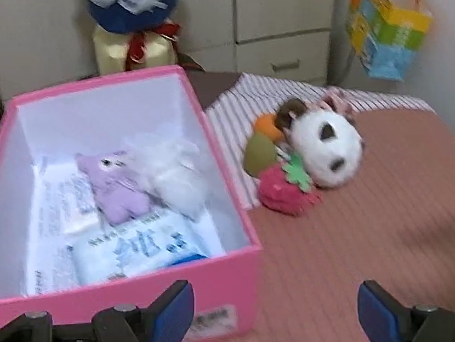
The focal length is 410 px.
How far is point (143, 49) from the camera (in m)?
0.849
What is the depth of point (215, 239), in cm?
38.2
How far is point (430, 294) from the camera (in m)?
0.357
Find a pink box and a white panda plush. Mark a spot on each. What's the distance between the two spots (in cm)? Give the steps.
Pink box: at (52, 125), depth ≈ 42.9 cm
White panda plush: at (326, 142), depth ≈ 42.7 cm
Offset in the image plane ≈ 31.6 cm
Depth offset = 42.9 - 42.7 = 0.2 cm
Straight-line distance = √(offset in the image plane² + depth offset²) = √(31.6² + 0.2²) = 31.6 cm
